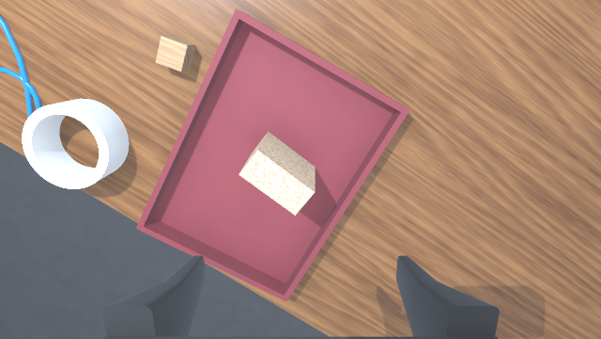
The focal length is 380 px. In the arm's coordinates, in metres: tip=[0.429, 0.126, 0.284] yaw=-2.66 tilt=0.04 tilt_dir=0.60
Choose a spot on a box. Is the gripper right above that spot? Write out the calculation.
Box: pixel (280, 173)
Spot straight below the gripper: (310, 118)
Offset right in the picture ~ -0.028 m
Offset up in the picture ~ -0.039 m
Picture right, in the arm's axes = (cos(yaw), sin(yaw)) = (cos(-2.66), sin(-2.66)) = (-0.886, -0.463)
Picture up, in the arm's axes = (-sin(yaw), cos(yaw)) = (0.463, -0.886)
Move = offset right * picture right + offset up * picture up = -0.028 * (-0.886, -0.463) + (-0.039) * (0.463, -0.886) = (0.007, 0.048) m
Target = tip + move = (0.429, 0.126) + (0.007, 0.048) = (0.436, 0.174) m
Length of the move = sqrt(0.007**2 + 0.048**2) = 0.049 m
Lined up (within 0.02 m)? 0.049 >= 0.02, so no
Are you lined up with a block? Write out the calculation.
Block: pixel (174, 54)
Spot straight below the gripper: (310, 118)
Offset right in the picture ~ -0.147 m
Offset up in the picture ~ 0.073 m
Picture right, in the arm's axes = (cos(yaw), sin(yaw)) = (cos(-2.66), sin(-2.66)) = (-0.886, -0.463)
Picture up, in the arm's axes = (-sin(yaw), cos(yaw)) = (0.463, -0.886)
Move = offset right * picture right + offset up * picture up = -0.147 * (-0.886, -0.463) + 0.073 * (0.463, -0.886) = (0.164, 0.003) m
Target = tip + move = (0.429, 0.126) + (0.164, 0.003) = (0.593, 0.129) m
Length of the move = sqrt(0.164**2 + 0.003**2) = 0.164 m
Lined up (within 0.02 m)? 0.164 >= 0.02, so no
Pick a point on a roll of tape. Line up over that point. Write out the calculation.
Roll of tape: pixel (54, 152)
Spot straight below the gripper: (310, 118)
Offset right in the picture ~ -0.310 m
Offset up in the picture ~ -0.042 m
Picture right, in the arm's axes = (cos(yaw), sin(yaw)) = (cos(-2.66), sin(-2.66)) = (-0.886, -0.463)
Picture up, in the arm's axes = (-sin(yaw), cos(yaw)) = (0.463, -0.886)
Move = offset right * picture right + offset up * picture up = -0.310 * (-0.886, -0.463) + (-0.042) * (0.463, -0.886) = (0.255, 0.181) m
Target = tip + move = (0.429, 0.126) + (0.255, 0.181) = (0.684, 0.307) m
Length of the move = sqrt(0.255**2 + 0.181**2) = 0.313 m
Lined up to begin with (within 0.02 m)? 0.313 >= 0.02, so no
